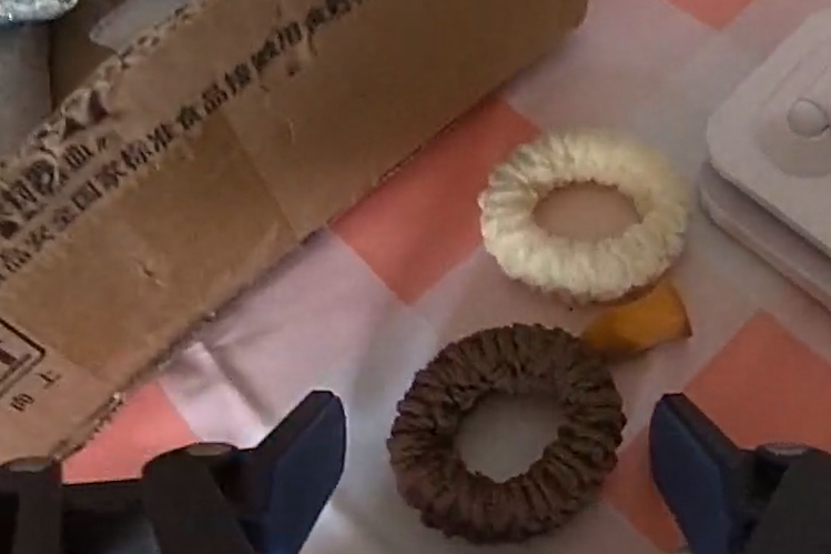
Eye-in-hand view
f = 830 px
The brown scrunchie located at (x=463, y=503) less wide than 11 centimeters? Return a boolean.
True
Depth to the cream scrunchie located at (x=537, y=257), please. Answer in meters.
0.179 meters.
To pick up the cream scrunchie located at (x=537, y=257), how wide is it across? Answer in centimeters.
4.6 centimeters.
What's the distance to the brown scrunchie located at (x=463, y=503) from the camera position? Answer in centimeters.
15.1 centimeters.
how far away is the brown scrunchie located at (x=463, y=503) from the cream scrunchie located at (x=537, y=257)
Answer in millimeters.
56 millimeters.
